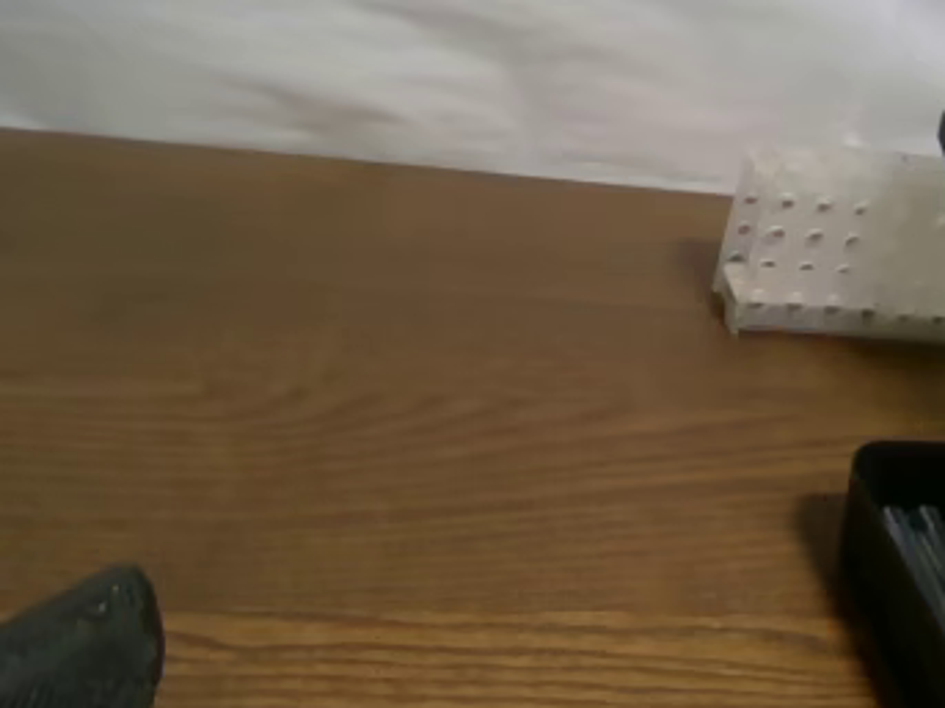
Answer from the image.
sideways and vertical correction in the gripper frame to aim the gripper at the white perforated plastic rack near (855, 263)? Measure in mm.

Move 123mm right and 131mm down.

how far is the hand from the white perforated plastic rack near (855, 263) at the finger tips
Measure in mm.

425mm in a straight line.

